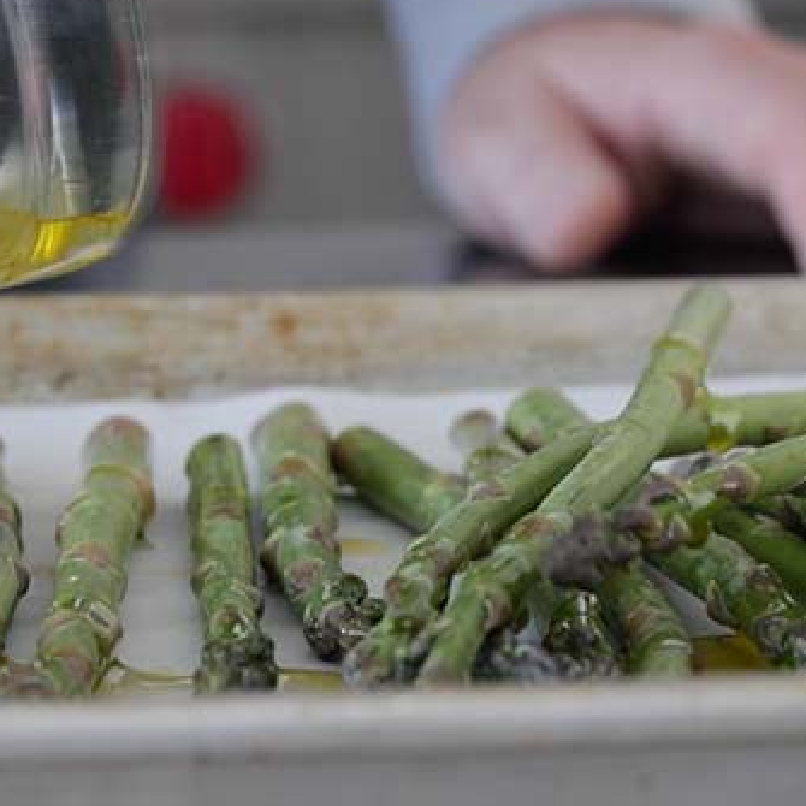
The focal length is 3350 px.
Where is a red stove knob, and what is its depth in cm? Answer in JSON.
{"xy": [203, 155], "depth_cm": 118.7}
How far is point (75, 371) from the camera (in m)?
0.68
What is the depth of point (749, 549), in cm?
58.2
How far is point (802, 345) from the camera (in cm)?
69.3
